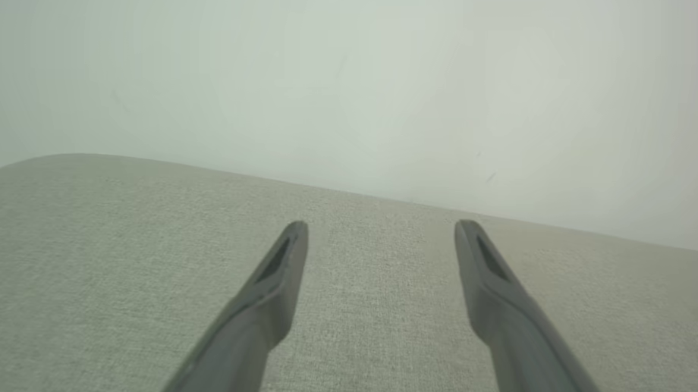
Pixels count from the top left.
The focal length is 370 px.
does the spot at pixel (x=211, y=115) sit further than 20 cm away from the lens yes
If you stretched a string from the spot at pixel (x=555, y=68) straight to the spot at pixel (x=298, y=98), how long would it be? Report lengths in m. 0.383
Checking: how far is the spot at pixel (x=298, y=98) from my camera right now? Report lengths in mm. 568
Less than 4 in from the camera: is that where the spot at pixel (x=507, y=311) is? yes
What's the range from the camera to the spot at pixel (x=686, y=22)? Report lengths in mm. 485
